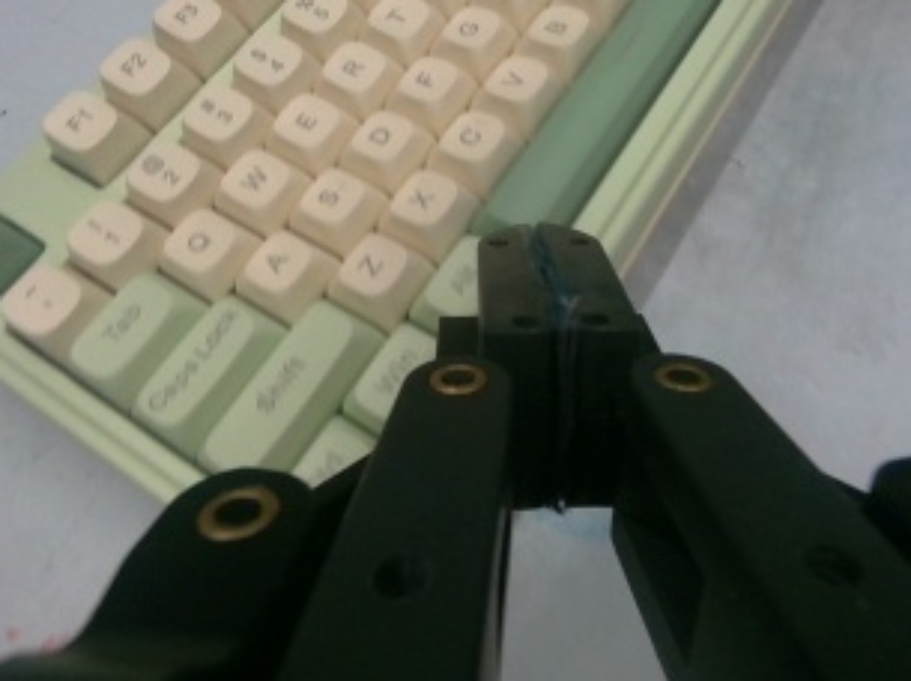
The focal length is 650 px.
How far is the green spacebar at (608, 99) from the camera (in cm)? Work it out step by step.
Real size ≈ 1.6 cm
Edge pixels: (580, 80), (637, 118)
Size in the image = √((637 − 580)² + (118 − 80)²) = 69 px
Distance = focal length × real size ÷ size in the image = 650 × 1.6 ÷ 69 = 15.1 cm
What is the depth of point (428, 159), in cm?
14.9
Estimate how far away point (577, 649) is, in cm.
12.7
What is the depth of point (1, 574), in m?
0.148
